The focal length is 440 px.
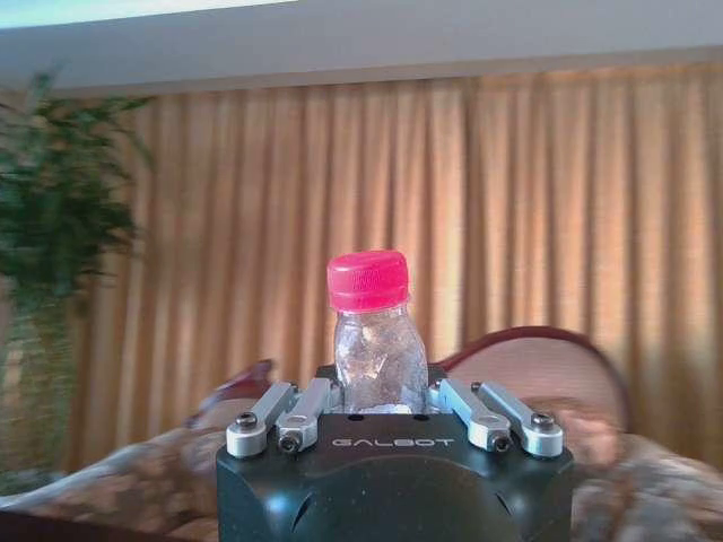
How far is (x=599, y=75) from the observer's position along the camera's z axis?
2.22 meters

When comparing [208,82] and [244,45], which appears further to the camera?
[208,82]

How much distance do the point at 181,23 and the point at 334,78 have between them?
0.81 metres

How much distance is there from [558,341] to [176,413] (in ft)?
6.65

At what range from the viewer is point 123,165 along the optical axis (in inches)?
102.83

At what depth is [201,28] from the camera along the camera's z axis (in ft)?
6.09

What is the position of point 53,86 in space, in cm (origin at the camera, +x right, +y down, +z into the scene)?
(-168.6, -104.4, 243.7)

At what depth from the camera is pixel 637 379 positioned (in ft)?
6.79

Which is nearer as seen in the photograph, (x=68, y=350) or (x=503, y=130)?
(x=68, y=350)

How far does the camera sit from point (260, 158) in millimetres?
2501

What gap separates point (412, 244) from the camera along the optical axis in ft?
7.50

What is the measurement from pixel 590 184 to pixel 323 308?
148.4 centimetres

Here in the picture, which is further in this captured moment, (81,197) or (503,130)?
(503,130)

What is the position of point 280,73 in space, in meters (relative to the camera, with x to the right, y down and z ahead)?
(-0.400, -1.054, 2.321)

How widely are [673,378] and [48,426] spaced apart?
9.256ft

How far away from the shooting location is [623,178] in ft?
7.08

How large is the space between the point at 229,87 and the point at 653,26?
81.25 inches

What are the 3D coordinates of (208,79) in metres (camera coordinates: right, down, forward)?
(-0.814, -1.067, 2.414)

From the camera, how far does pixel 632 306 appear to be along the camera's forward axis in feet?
6.89

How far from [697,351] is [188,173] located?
9.133 ft

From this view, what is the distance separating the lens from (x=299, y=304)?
2395 millimetres
